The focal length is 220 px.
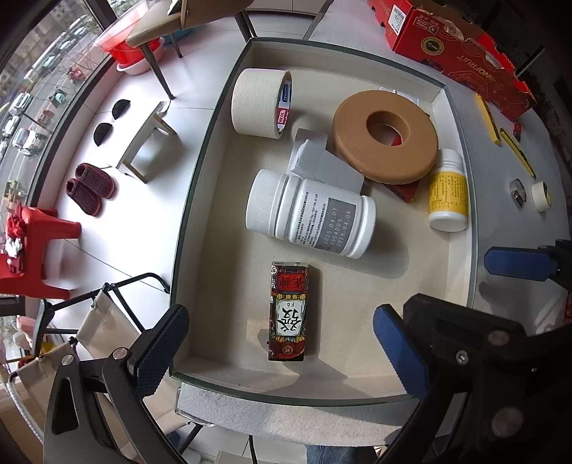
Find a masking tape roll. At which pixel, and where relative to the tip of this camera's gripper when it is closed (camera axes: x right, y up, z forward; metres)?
(261, 104), offset (-0.011, 0.114, -0.023)

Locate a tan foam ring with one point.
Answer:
(384, 137)

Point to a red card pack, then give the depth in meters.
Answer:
[289, 311], 0.126 meters

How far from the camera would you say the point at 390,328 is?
80 mm

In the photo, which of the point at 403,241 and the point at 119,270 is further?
the point at 119,270

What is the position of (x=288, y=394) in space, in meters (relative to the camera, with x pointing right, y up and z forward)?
(0.005, -0.091, 0.109)

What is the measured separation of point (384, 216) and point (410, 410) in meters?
0.177

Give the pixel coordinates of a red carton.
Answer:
(461, 50)

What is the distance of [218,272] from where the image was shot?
0.464 ft

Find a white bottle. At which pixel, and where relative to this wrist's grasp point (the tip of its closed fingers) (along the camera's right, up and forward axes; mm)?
(311, 214), offset (15, 48, -25)

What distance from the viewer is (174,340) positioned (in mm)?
85

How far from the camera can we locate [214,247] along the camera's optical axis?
0.470ft

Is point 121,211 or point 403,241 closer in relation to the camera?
point 403,241

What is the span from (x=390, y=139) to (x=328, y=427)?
0.230 meters

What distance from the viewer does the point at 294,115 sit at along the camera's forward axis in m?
0.154

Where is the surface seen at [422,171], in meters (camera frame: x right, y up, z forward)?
(0.095, 0.048, 0.120)

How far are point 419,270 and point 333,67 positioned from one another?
197mm

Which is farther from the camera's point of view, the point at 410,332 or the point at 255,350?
the point at 255,350

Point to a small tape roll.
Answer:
(542, 195)

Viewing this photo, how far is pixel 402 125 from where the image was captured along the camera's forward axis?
12.8 centimetres

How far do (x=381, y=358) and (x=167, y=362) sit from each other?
142 millimetres

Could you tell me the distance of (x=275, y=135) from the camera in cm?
12.6

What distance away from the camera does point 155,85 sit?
0.768m
